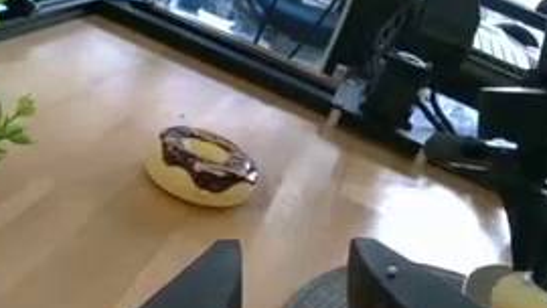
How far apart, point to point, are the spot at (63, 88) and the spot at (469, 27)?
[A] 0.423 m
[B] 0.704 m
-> A
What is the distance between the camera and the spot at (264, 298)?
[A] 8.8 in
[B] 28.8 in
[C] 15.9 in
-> C
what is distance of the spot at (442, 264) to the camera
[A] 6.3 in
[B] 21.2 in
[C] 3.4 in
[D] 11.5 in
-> B
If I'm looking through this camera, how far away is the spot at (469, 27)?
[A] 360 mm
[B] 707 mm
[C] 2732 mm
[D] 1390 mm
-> B
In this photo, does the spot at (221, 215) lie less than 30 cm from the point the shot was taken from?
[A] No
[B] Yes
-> A
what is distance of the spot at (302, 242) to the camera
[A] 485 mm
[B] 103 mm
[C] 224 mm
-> A
